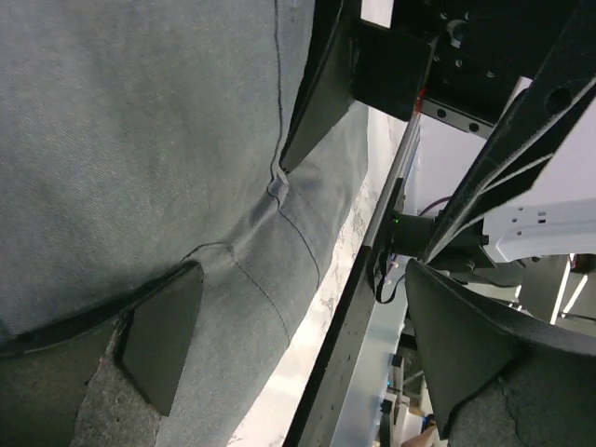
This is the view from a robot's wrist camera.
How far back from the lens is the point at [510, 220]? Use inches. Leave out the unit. 17.5
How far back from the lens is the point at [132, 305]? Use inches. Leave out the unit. 3.8
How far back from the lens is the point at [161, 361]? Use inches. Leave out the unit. 4.4
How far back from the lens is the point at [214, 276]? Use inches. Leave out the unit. 6.2
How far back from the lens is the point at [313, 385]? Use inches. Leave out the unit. 14.5
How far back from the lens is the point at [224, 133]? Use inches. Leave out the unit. 5.5
